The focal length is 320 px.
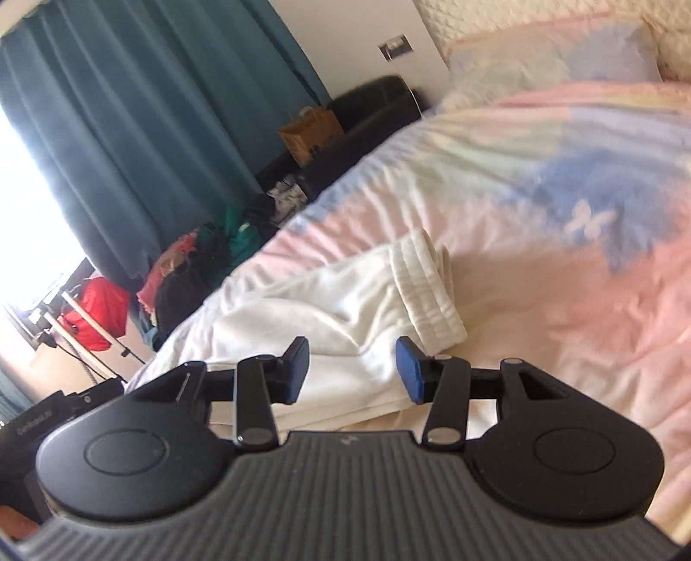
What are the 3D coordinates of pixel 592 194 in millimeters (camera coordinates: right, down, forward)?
(299, -93, 312)

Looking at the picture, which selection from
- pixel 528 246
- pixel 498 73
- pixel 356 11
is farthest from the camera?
pixel 356 11

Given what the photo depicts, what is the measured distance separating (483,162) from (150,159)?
1415 mm

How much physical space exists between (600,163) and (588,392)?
33.1 centimetres

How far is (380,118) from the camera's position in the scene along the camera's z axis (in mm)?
1136

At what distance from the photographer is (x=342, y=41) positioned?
4.119 feet

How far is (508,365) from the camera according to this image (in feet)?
0.276

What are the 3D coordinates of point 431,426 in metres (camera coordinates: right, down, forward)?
(0.017, 0.033, 0.061)

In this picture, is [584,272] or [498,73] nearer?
[584,272]

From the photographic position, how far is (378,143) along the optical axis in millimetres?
1142

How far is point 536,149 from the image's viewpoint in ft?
1.459

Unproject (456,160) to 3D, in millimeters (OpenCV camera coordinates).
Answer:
(196, -204, 559)

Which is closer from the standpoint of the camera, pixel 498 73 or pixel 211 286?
pixel 498 73

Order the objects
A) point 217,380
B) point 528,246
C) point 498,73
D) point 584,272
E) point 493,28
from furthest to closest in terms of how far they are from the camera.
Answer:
point 493,28 → point 498,73 → point 528,246 → point 584,272 → point 217,380

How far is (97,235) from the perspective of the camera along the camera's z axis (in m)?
1.158

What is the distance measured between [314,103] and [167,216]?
38.08 inches

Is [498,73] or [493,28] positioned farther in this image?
[493,28]

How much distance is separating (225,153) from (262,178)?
0.764 ft

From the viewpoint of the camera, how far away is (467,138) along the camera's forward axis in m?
0.597

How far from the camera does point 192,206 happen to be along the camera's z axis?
54.53 inches

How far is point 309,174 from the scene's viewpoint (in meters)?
1.048

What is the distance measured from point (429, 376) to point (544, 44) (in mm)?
915

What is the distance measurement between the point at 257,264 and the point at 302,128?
3.695 ft
